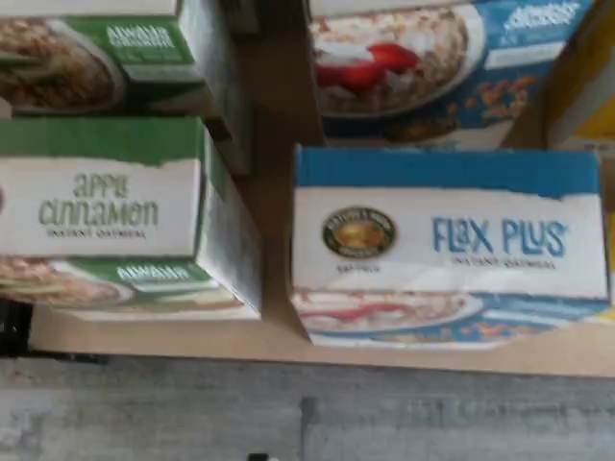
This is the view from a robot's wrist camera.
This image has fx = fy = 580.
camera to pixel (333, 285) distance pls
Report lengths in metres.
0.225 metres

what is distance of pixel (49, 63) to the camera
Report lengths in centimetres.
29.4 centimetres

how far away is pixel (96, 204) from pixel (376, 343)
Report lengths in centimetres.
19.2 centimetres

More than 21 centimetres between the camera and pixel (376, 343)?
yes

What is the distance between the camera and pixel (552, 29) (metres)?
0.272 metres

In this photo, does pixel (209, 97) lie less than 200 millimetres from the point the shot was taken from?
no

